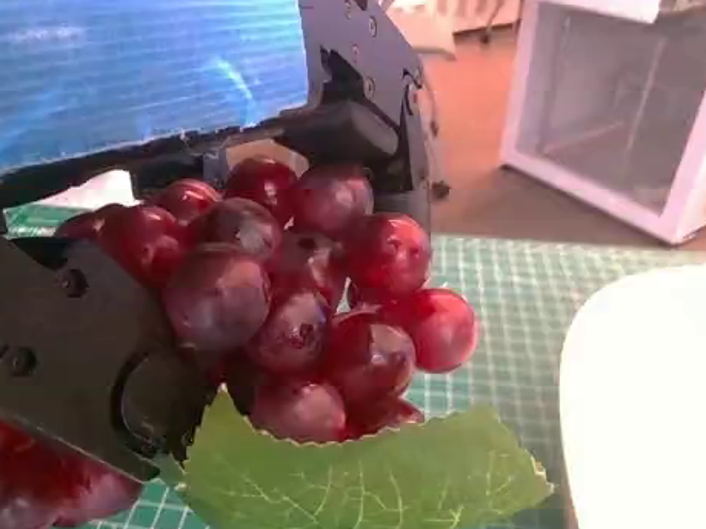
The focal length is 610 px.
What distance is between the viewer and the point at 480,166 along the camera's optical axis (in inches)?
98.40

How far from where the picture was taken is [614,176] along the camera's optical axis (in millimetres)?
2053

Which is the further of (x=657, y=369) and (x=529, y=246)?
(x=529, y=246)

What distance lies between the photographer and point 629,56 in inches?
72.45

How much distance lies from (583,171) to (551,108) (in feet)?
0.84

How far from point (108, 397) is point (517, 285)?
291 mm

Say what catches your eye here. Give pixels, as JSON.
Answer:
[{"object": "red grapes", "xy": [285, 302]}, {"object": "green leaf", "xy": [360, 486]}]

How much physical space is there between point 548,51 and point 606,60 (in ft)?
0.77

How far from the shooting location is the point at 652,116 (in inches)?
72.71

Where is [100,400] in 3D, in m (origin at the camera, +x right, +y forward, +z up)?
(-0.034, 0.080, -0.018)

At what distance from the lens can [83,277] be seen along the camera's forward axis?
3.07 inches

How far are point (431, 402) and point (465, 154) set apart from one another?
2431mm

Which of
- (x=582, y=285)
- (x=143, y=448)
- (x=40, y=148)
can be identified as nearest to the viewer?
(x=40, y=148)

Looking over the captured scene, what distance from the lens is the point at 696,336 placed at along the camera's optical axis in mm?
266

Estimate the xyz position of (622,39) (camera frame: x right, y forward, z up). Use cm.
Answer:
(81.0, 184.2, 68.1)

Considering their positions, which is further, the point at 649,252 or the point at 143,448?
the point at 649,252

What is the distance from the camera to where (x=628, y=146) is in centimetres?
197.0

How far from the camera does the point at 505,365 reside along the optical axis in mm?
290
